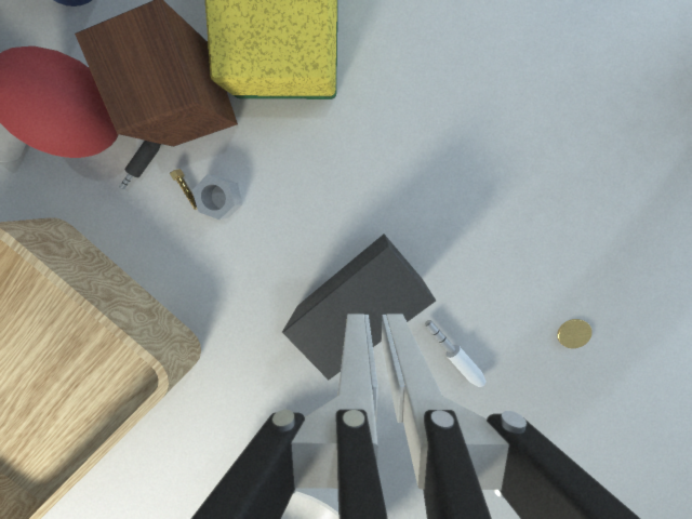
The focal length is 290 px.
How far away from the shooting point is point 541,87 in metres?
0.17

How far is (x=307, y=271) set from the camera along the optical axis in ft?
0.70

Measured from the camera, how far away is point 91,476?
274 millimetres

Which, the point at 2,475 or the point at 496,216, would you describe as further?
the point at 2,475

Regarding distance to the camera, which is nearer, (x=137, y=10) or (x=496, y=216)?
(x=137, y=10)

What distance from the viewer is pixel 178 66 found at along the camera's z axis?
0.464 ft

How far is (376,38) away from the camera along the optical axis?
0.17 m

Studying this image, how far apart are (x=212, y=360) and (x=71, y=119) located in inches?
7.11

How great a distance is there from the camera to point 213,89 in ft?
0.55

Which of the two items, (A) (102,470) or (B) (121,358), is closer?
(B) (121,358)

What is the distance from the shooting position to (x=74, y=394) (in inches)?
9.79

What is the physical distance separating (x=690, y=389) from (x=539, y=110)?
0.23 m

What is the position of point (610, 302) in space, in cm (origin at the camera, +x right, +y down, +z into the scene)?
(18.5, 3.0, 20.2)

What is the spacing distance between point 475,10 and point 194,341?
0.954 feet

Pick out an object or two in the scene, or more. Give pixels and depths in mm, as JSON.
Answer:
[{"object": "bolt", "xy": [184, 186], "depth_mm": 198}, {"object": "ball", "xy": [53, 103], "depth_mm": 148}, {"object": "nut", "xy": [208, 202], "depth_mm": 198}, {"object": "coin", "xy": [574, 333], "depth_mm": 207}, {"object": "plug", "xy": [457, 357], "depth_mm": 207}, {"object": "block", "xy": [156, 76], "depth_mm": 143}]

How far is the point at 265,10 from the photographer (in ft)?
0.48

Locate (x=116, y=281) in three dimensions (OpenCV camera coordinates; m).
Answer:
(-0.167, 0.016, 0.210)

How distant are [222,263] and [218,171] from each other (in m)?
0.07
